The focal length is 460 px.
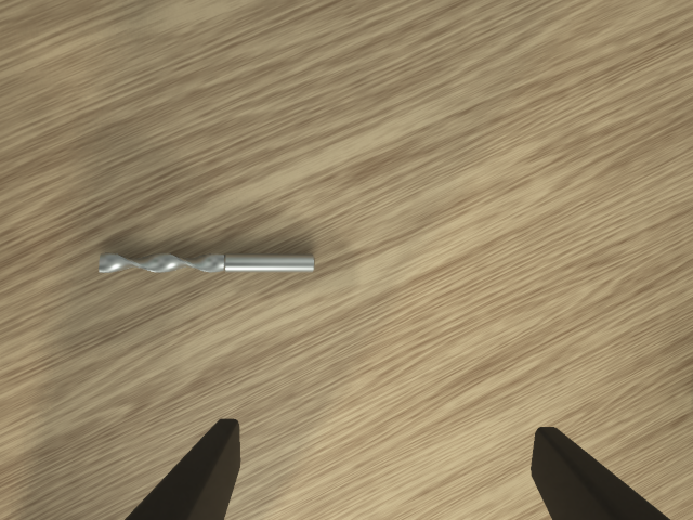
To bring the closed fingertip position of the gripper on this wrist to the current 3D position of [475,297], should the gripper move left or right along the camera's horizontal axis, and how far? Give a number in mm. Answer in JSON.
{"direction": "right", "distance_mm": 59}

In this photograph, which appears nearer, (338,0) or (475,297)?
(338,0)

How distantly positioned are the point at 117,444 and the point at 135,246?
3.99 inches

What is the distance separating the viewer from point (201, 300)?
8.09 inches

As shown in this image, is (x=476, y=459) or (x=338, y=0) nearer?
(x=338, y=0)

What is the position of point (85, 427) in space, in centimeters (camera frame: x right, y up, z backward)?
(-12.2, -7.8, -21.3)

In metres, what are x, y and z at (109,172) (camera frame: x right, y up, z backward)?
(-0.092, 0.034, -0.179)

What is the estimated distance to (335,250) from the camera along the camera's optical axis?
0.699 ft

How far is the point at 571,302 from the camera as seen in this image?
0.851 ft

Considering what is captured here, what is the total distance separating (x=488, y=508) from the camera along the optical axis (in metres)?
0.303

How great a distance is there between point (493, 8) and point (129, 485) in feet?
0.920

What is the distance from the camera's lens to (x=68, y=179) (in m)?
0.176

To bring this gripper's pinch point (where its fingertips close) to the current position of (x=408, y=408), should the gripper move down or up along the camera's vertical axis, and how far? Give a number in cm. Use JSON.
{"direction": "down", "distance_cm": 3.8}

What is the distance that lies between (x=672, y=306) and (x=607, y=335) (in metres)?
0.046

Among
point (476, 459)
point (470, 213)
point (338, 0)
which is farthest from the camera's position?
point (476, 459)

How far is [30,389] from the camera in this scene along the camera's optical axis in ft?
0.658

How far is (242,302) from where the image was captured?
211 millimetres

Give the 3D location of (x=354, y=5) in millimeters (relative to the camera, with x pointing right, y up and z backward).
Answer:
(3, 100, -180)

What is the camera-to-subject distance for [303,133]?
0.628 ft

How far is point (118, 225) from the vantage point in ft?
0.611

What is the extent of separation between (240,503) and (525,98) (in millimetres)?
254

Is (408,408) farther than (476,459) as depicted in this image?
No

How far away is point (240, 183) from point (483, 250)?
0.124 metres

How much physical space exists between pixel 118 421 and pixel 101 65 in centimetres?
15.6

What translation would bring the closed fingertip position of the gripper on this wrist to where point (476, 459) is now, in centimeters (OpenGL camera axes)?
(7.1, -7.9, -17.3)

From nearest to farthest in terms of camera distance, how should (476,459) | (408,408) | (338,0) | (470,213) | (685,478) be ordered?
(338,0) < (470,213) < (408,408) < (476,459) < (685,478)

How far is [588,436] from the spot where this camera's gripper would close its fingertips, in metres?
0.253
